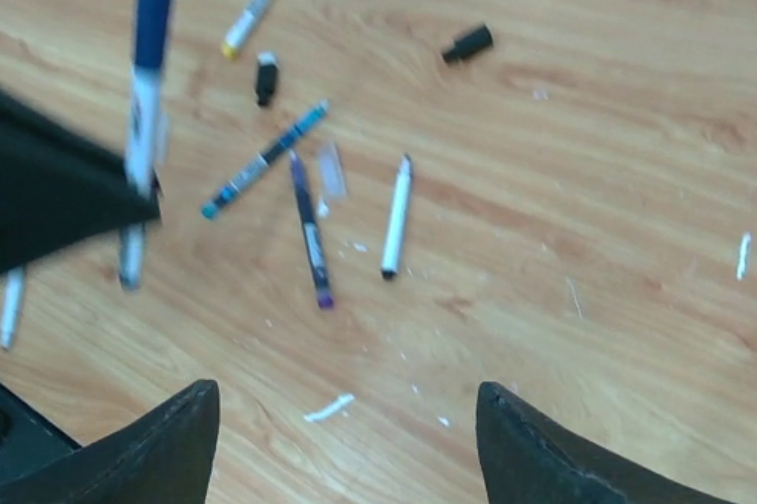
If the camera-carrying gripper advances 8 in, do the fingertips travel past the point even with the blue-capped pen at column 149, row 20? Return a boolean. True
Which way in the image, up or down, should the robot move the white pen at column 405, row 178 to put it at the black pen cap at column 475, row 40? Up
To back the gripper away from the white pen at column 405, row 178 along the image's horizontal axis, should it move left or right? Left
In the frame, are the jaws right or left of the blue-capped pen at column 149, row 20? Right
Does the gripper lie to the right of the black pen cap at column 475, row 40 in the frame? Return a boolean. False
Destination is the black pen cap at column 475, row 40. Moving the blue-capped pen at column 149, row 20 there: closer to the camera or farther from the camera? Farther
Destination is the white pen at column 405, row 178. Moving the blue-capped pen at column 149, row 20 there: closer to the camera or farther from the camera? Farther
